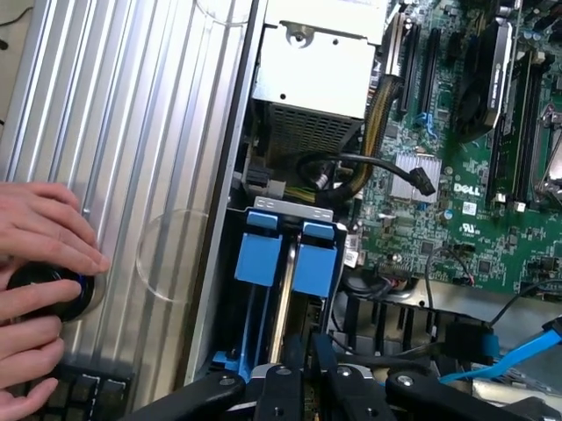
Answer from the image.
Checking the motherboard at 438,202 against the blue-framed disk at 268,258, the farther from the camera turns out to be the motherboard.
Checking the spot at pixel 282,37 against the spot at pixel 181,205, the farther from the camera turns out to be the spot at pixel 181,205.
The range from the camera to the spot at pixel 86,178 is 35.7 centimetres.
Along the camera's viewing axis, the spot at pixel 171,295 is 35.1 centimetres out.
The z-distance from the camera to the spot at pixel 32,115 is 36.0 centimetres.
The spot at pixel 124,21 is at a depth of 37.0 centimetres.
The camera is separated from the spot at pixel 406,237 by 33.6 centimetres.
The real-world distance between the blue-framed disk at 268,258 and the motherboard at 438,202 is approximately 22.2 centimetres.
